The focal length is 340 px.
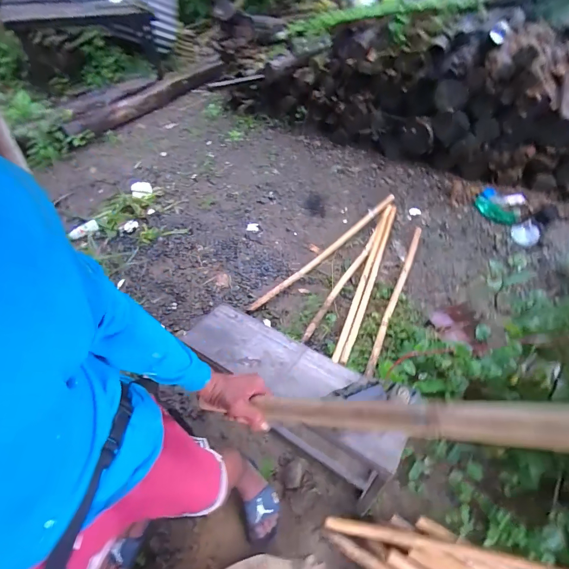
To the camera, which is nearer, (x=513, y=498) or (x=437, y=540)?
(x=437, y=540)

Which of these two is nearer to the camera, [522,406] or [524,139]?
[522,406]

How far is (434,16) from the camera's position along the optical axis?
171.0 centimetres

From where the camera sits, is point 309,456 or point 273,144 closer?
point 309,456

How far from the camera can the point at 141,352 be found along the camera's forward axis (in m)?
0.458

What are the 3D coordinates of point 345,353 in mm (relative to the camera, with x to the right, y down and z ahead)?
(261, 294, 1444)

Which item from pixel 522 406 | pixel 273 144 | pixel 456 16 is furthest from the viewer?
pixel 273 144

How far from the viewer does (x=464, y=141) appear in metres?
2.013

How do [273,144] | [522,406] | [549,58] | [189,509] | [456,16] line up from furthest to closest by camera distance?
[273,144]
[456,16]
[549,58]
[189,509]
[522,406]

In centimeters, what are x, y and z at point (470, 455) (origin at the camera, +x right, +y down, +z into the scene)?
(64.4, 59.0, 116.6)

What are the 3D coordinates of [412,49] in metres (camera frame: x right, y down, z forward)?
(0.742, -1.365, 1.957)

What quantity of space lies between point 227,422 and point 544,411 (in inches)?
45.13

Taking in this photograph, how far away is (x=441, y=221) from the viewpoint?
80.76 inches

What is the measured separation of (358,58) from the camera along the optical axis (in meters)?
2.094

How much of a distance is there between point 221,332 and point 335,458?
58.8cm

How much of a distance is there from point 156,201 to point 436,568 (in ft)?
7.424

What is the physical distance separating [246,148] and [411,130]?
48.68 inches

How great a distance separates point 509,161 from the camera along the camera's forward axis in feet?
6.705

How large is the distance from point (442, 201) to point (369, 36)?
3.764ft

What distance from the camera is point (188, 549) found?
103.0 cm

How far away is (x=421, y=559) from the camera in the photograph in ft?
3.057

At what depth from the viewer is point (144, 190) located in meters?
2.351

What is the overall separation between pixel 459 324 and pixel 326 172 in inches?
57.58
